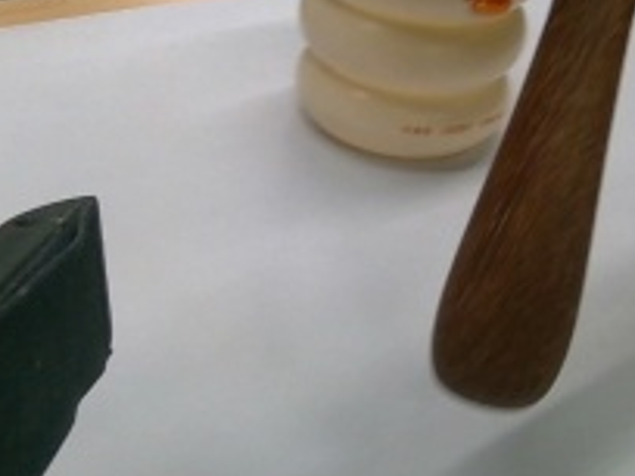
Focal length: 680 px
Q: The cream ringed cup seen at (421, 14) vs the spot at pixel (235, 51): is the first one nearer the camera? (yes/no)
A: yes
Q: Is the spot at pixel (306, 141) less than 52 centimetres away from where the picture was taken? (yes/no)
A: yes
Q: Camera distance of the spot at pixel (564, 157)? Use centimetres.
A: Somewhere near 14.0 centimetres.
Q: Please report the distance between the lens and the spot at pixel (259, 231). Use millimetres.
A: I'd estimate 265 millimetres.
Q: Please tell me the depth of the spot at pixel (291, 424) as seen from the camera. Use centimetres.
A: Maybe 20.1 centimetres.
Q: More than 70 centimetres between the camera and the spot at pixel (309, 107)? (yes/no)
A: no
